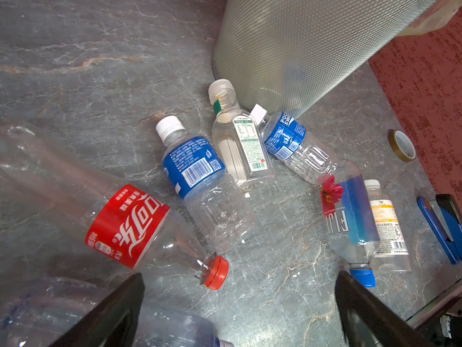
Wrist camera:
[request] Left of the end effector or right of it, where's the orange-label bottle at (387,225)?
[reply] Confirmed: right.
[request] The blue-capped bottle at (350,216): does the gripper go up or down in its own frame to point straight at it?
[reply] For pointing at the blue-capped bottle at (350,216), the required vertical shift in the gripper frame is down.
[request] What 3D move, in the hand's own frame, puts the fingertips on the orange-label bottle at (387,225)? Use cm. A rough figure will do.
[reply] Move 25 centimetres to the right, 13 centimetres down and 19 centimetres forward.
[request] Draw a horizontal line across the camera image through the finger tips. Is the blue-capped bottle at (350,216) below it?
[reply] No.
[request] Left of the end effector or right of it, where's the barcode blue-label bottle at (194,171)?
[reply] Confirmed: left.
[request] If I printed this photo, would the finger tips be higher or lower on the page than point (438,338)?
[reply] In the photo, the finger tips appear higher than point (438,338).
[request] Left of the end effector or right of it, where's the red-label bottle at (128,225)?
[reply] Confirmed: left.
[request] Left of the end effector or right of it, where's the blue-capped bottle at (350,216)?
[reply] Confirmed: right.
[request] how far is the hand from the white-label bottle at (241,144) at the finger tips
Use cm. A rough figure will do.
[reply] 18 centimetres away.
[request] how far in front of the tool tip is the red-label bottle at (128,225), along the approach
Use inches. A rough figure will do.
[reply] 3 inches more.
